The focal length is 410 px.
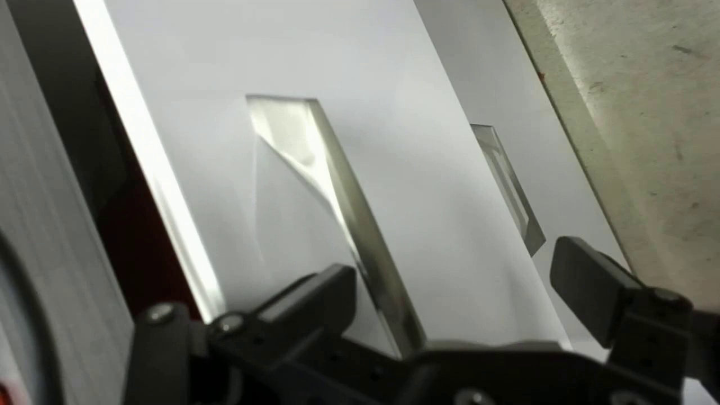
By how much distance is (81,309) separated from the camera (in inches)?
6.42

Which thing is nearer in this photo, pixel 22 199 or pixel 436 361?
pixel 436 361

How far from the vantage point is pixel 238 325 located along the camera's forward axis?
101 mm

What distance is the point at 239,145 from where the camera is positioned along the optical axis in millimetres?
148

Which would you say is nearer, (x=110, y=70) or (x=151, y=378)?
(x=151, y=378)

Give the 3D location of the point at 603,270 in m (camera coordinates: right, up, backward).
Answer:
(0.077, -0.021, -0.131)

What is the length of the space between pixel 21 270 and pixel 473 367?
0.165 m

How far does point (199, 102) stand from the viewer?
14.4 cm

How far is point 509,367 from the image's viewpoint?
9.1 cm

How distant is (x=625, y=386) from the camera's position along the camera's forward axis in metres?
0.075

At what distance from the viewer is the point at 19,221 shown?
160 mm

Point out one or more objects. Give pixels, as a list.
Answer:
- handle [368,241]

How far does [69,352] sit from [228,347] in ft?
0.346

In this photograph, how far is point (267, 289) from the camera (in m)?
0.137

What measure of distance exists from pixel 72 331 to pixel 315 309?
11.0 cm

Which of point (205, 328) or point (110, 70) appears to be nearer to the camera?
point (205, 328)

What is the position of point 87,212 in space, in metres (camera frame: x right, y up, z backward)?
(-0.117, -0.004, -0.177)

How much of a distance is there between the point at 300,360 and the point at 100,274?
0.127 m
